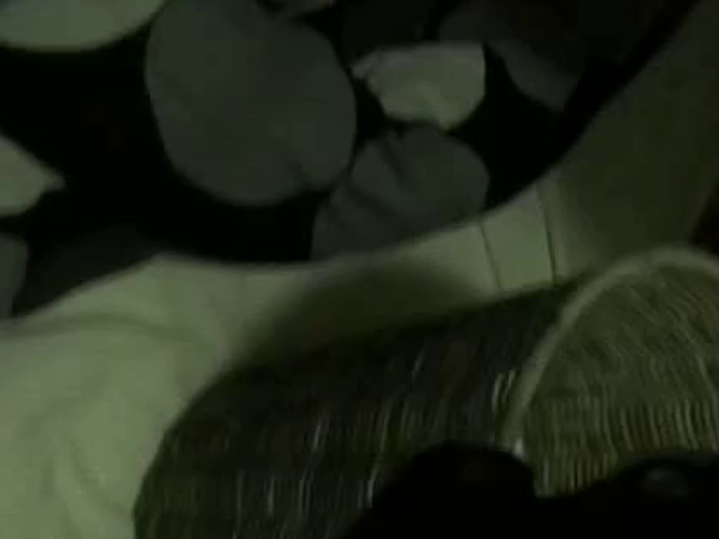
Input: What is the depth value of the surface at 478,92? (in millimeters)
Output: around 831 millimeters
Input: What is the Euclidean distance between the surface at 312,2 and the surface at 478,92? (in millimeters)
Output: around 142 millimeters
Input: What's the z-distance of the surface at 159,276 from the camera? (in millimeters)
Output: around 678 millimeters
